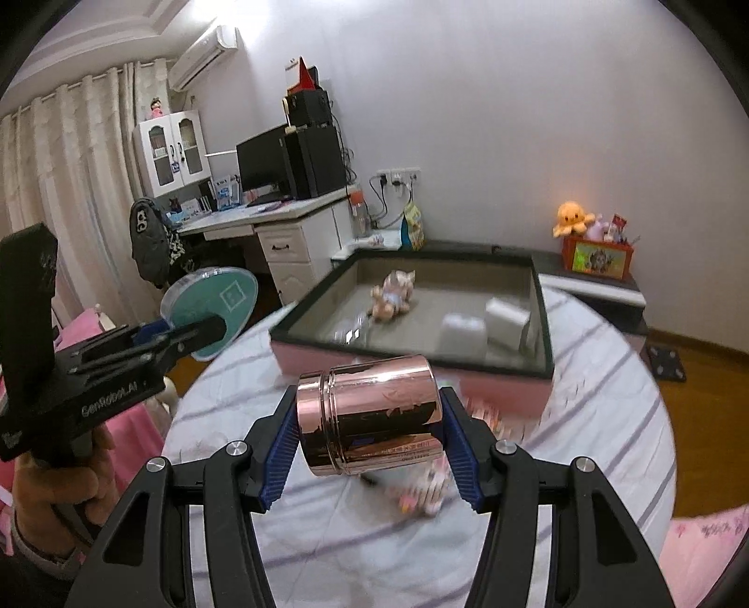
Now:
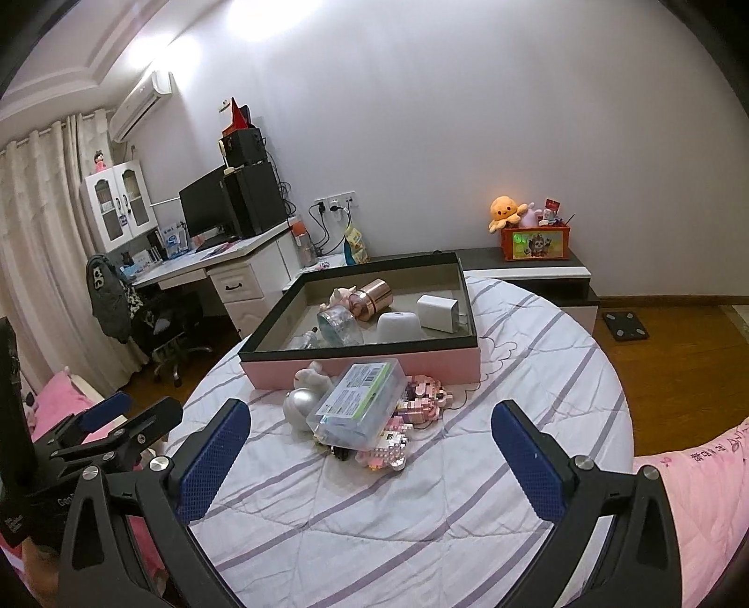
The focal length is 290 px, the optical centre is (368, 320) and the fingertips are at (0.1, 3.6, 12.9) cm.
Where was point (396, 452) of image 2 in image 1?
[435, 496]
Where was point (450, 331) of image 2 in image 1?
[515, 350]
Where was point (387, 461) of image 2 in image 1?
[423, 503]
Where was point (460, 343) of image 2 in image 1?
[533, 373]
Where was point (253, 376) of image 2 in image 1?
[282, 360]
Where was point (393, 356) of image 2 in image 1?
[454, 372]
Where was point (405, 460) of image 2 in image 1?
[442, 504]
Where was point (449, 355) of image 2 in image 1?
[518, 384]
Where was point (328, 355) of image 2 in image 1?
[375, 355]
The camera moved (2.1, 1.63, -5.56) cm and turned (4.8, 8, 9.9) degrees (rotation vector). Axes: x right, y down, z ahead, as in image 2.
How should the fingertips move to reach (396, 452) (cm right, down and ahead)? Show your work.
Match in image 1: (435, 496)
Lens distortion: too large to triangulate
Depth ≈ 21.9 cm
Right of the camera ≈ 2.3 cm
Down from the camera ≈ 10.8 cm
Offset = (right, down, depth) - fingertips = (2.3, 10.8, 21.9) - (0.1, 3.6, 12.9) = (2.2, 7.2, 9.0) cm
Between the fingers? no
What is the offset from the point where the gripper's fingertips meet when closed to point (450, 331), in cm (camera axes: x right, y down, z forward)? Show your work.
Match in image 1: (515, 350)
Lens distortion: too large to triangulate
Depth ≈ 35.8 cm
Right of the camera ≈ 10.3 cm
Down from the camera ≈ 1.4 cm
Offset = (right, down, depth) - fingertips = (10.3, 1.4, 35.8) - (0.1, 3.6, 12.9) = (10.2, -2.2, 22.9) cm
Between the fingers? no
